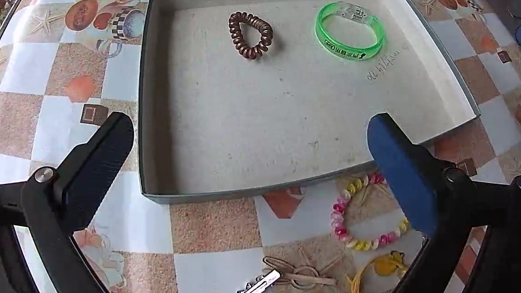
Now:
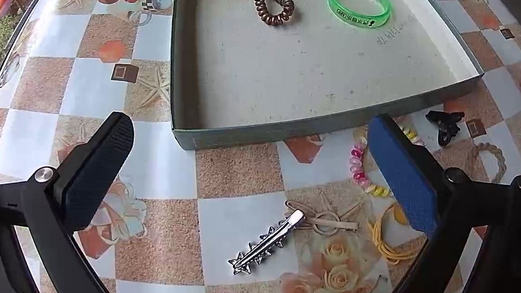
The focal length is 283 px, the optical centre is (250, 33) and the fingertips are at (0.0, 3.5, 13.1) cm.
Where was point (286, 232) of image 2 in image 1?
[263, 290]
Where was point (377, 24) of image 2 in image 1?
[368, 55]
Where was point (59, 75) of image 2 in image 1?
[28, 115]
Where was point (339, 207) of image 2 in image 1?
[318, 261]
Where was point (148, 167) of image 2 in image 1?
[123, 219]
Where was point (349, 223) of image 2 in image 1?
[327, 279]
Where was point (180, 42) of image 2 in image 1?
[150, 82]
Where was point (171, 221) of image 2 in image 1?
[149, 274]
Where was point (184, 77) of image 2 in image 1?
[154, 126]
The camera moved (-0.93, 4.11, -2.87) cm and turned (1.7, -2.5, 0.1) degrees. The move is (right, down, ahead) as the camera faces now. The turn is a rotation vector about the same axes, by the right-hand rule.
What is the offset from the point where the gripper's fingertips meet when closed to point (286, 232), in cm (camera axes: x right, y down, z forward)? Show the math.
Same point in image 1: (263, 290)
Lens distortion: too large to triangulate
Estimated depth ≈ 15.4 cm
Right of the camera ≈ 2.4 cm
Down from the camera ≈ 13.2 cm
From the fingertips = (right, down, depth) − fingertips = (2.4, 13.2, 15.4) − (0.0, 3.5, 13.1) = (2.4, 9.7, 2.3) cm
Between the fingers? no
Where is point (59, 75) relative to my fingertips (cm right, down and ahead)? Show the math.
Same point in image 1: (28, 115)
Lens distortion: too large to triangulate
Estimated depth ≈ 23.1 cm
Right of the camera ≈ -18.8 cm
Down from the camera ≈ 4.1 cm
From the fingertips = (right, down, depth) − fingertips = (-18.8, 4.1, 23.1) − (0.0, 3.5, 13.1) = (-18.8, 0.6, 10.0) cm
Between the fingers? no
